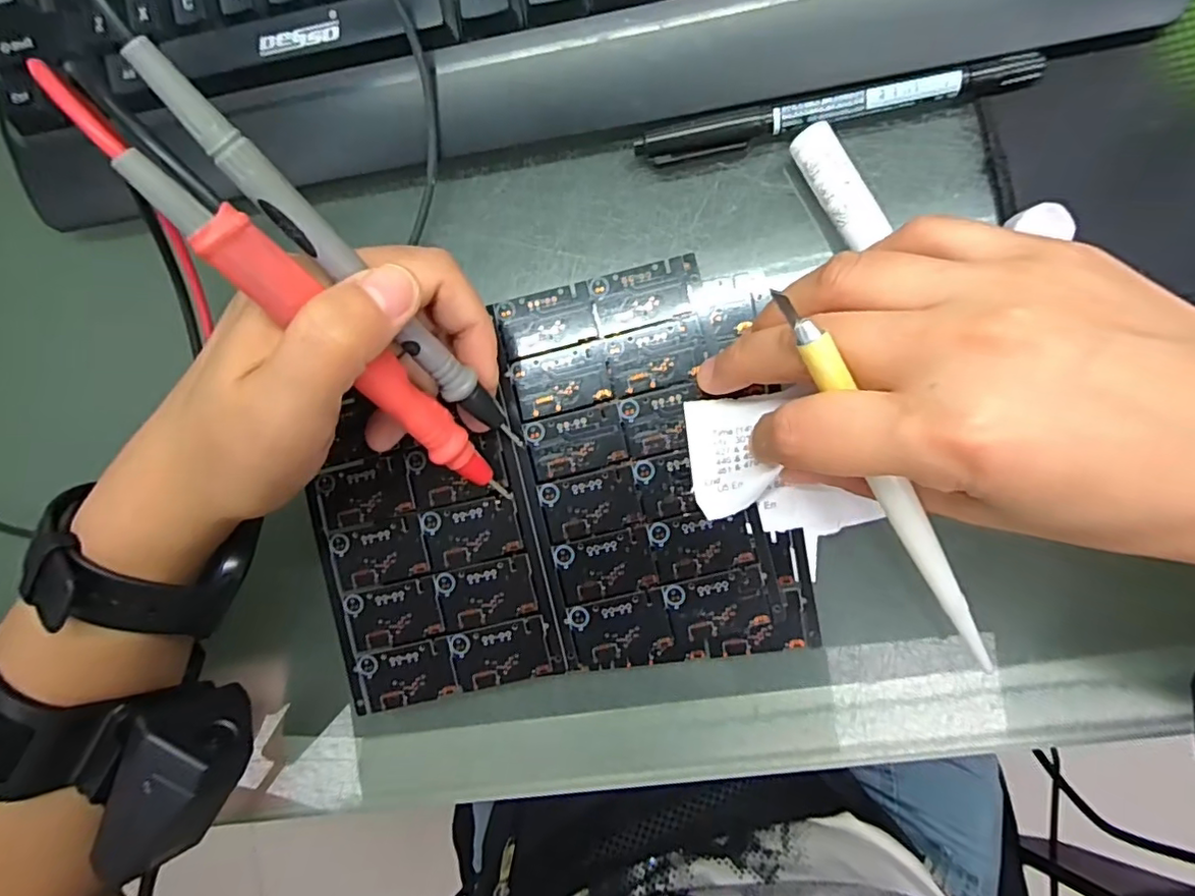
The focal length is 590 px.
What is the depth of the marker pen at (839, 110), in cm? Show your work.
Edges: (634, 152), (1047, 63)
True size parallel to the image plane ~ 15.4 cm
Size in pixels = sqrt((1047 - 634)**2 + (152 - 63)**2) = 422 px
Distance from the camera = focal length * true size / size in pixels = 590 * 15.4 / 422 = 21.5 cm
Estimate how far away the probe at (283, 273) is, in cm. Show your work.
Edges: (28, 59), (510, 497)
True size parallel to the image plane ~ 18.8 cm
Size in pixels = sqrt((510 - 28)**2 + (497 - 59)**2) = 651 px
Distance from the camera = focal length * true size / size in pixels = 590 * 18.8 / 651 = 17.0 cm
